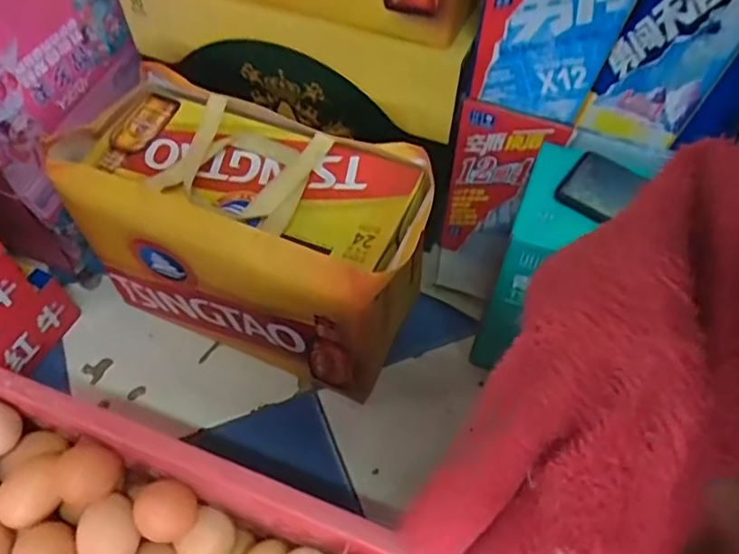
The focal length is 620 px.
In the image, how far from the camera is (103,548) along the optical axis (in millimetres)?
428

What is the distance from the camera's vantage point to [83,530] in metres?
0.426

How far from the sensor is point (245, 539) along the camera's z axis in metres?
0.503

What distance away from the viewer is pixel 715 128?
611 millimetres

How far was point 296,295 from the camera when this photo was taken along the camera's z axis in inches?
24.69

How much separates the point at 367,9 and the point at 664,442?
570mm

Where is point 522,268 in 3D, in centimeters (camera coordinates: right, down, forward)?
(15.5, -0.9, 63.3)

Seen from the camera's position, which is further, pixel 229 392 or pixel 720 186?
pixel 229 392

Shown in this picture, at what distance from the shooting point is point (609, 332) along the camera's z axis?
18.3 centimetres

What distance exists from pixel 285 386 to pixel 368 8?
466mm

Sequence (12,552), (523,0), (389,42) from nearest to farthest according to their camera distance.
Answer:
(12,552), (523,0), (389,42)

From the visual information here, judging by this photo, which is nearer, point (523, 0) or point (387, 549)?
point (387, 549)

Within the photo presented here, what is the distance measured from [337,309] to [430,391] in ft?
0.811

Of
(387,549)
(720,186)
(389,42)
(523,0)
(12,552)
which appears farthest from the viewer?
(389,42)

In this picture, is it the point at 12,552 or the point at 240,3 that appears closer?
the point at 12,552

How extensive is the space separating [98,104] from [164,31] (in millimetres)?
163

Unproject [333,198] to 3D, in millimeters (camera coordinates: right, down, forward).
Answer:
(-39, -86, 686)

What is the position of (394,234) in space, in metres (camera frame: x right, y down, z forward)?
(0.026, -0.044, 0.647)

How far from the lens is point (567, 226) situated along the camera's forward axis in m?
0.607

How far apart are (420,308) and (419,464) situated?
0.691ft

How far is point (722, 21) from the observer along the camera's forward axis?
513mm

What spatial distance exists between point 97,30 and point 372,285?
1.639ft

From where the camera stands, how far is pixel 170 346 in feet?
2.746
